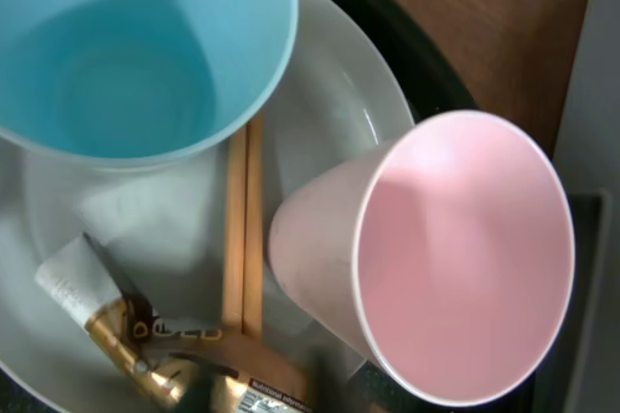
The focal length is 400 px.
[request] After rotating the photo 90 degrees counterclockwise, is the pink cup at [420, 247] higher or lower than the blue cup at [114, 83]?
[reply] higher
[request] A cursor meant for the blue cup at [114, 83] was placed on the pink cup at [420, 247] by mistake. Which direction, as seen in this photo, corrects it: right or left?
[reply] left
[request] Which vertical edge of the frame is not the closest one to the plate at [13, 201], right or left?
[reply] right
